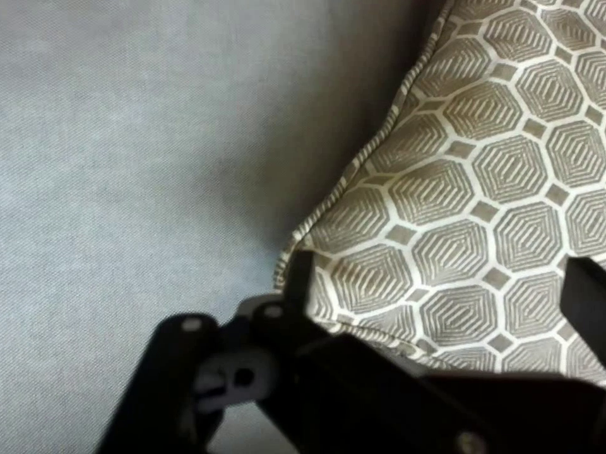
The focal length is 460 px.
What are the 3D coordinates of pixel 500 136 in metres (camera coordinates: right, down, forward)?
(0.117, -0.054, 0.265)

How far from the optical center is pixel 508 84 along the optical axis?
0.911 ft

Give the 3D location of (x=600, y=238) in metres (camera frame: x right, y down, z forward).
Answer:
(0.185, 0.007, 0.273)

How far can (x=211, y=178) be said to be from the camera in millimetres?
322

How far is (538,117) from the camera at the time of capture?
10.73 inches

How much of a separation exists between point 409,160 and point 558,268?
111 millimetres

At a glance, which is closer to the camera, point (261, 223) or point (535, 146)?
point (535, 146)

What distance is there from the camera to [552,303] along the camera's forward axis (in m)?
0.269

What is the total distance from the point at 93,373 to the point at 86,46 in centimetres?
19.7

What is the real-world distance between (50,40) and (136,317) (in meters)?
0.173

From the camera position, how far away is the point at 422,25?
0.438m

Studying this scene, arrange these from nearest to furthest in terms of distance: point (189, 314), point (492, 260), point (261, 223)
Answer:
1. point (189, 314)
2. point (492, 260)
3. point (261, 223)

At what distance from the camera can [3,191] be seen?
10.60 inches

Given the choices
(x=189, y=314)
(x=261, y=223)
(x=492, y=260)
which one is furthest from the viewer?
(x=261, y=223)

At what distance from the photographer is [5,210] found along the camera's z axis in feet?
0.882

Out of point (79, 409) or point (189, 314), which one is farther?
point (79, 409)

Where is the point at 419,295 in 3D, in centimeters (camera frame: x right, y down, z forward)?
(6.6, 3.9, 25.9)

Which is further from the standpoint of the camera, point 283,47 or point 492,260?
point 283,47

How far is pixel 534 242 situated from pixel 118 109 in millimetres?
266

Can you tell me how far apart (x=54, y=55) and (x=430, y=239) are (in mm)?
246

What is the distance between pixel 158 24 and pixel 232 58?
0.052 metres

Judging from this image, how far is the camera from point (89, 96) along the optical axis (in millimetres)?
295

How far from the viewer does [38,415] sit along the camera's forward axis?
26.5 centimetres
